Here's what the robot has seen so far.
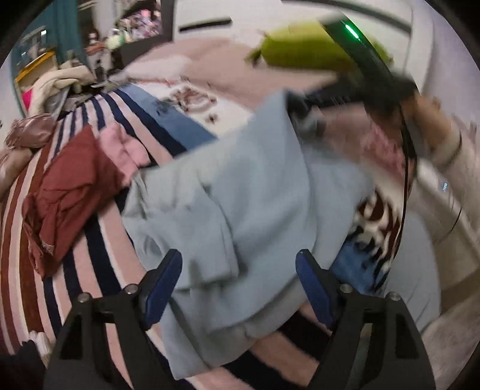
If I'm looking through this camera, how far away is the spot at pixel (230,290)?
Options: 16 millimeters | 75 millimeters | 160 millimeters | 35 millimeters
160 millimeters

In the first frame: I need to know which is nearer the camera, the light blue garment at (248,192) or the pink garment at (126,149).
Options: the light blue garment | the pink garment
the light blue garment

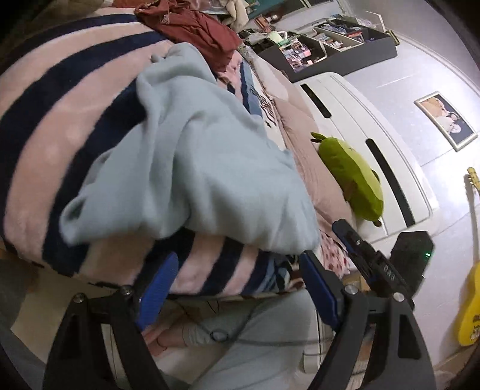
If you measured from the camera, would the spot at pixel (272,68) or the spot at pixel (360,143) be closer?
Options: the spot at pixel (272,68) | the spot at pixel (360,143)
the spot at pixel (360,143)

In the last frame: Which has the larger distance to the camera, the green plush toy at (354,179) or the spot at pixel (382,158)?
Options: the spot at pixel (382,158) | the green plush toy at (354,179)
the spot at pixel (382,158)

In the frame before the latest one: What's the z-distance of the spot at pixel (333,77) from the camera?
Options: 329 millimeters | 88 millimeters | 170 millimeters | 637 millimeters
329 millimeters

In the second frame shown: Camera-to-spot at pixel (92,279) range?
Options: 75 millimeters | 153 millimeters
75 millimeters

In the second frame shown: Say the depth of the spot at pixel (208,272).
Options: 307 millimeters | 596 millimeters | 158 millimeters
158 millimeters

